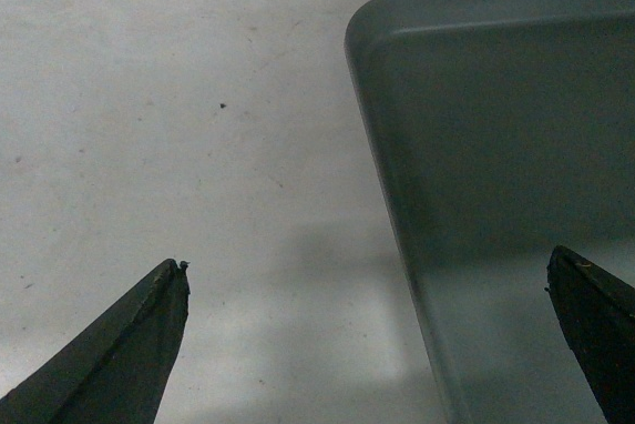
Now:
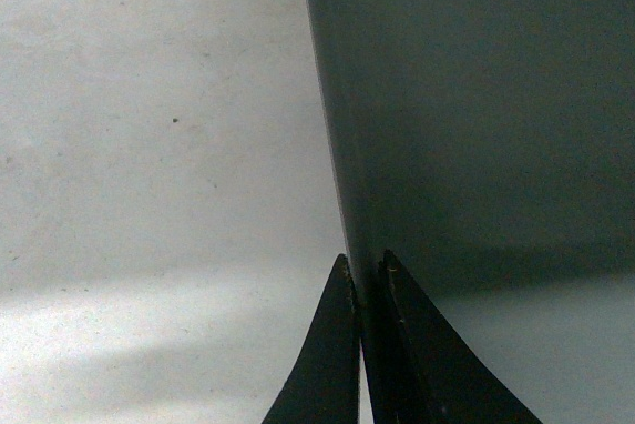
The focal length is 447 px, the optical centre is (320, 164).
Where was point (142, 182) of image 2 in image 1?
[187, 183]
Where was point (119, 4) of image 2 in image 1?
out of view
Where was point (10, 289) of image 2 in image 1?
[22, 327]
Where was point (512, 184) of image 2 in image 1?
out of view
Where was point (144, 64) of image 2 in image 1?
[179, 42]
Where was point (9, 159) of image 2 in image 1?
[19, 158]
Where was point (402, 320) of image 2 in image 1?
on the gripper
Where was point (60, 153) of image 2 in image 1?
[82, 149]
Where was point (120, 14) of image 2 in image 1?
out of view
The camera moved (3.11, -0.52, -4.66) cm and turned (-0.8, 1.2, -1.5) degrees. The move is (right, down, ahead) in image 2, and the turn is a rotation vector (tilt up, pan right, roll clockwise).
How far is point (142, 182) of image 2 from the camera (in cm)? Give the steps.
In image 1: (187, 183)
Lens distortion: small
Corrected for the turn = (187, 183) rotated by (0.8, -1.2, 1.5) degrees = (176, 173)
Shift in x = 176 - 142 = 34 px
Pixels from centre = 176 - 320 = -144 px
Depth = (focal length * move right - pixels from centre * move ahead) / shift = (447 * 3.11 - (-144) * (-4.66)) / 34 = (1390.17 - 671.04) / 34 = 719.13 / 34 = 21.2 cm
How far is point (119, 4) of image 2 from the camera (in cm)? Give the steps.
In image 1: out of view, so can't triangulate
Estimated depth ≈ 27.9 cm
